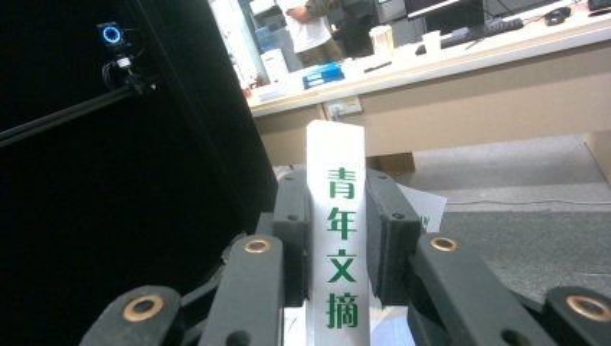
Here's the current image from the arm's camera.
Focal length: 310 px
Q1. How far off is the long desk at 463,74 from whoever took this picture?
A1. about 125.1 centimeters

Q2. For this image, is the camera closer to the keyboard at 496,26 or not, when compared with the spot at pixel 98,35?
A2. no

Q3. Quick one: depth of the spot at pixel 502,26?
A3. about 135.1 centimeters

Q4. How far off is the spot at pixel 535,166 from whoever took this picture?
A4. about 163.1 centimeters

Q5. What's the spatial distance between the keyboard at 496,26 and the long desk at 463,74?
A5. about 37.1 centimeters

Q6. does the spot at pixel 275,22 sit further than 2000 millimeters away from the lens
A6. yes

